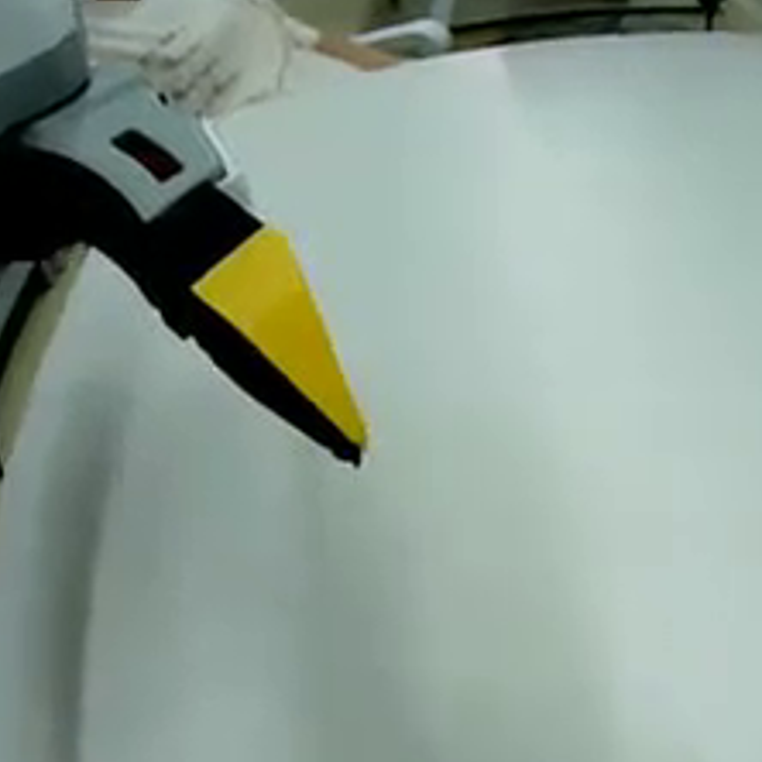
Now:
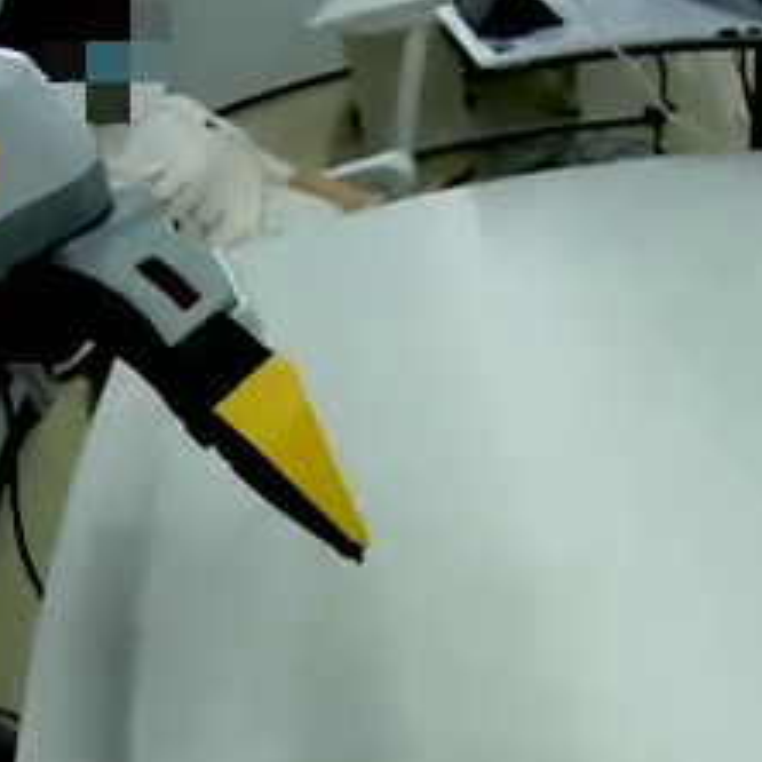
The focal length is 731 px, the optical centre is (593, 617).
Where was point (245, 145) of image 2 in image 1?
[268, 9]
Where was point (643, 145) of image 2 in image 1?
[695, 28]
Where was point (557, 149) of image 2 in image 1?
[602, 29]
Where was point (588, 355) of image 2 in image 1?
[618, 233]
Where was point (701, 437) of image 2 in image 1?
[739, 334]
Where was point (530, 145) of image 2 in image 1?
[574, 25]
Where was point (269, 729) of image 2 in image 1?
[233, 637]
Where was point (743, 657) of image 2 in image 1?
out of view
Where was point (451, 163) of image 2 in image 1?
[488, 34]
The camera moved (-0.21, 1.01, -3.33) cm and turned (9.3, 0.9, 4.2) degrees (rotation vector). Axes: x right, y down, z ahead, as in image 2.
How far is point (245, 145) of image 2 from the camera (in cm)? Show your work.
In image 1: (268, 9)
Lens distortion: too large to triangulate
Depth ≈ 72.5 cm
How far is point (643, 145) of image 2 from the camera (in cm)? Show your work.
In image 1: (695, 28)
Lens distortion: too large to triangulate
Depth ≈ 215.7 cm
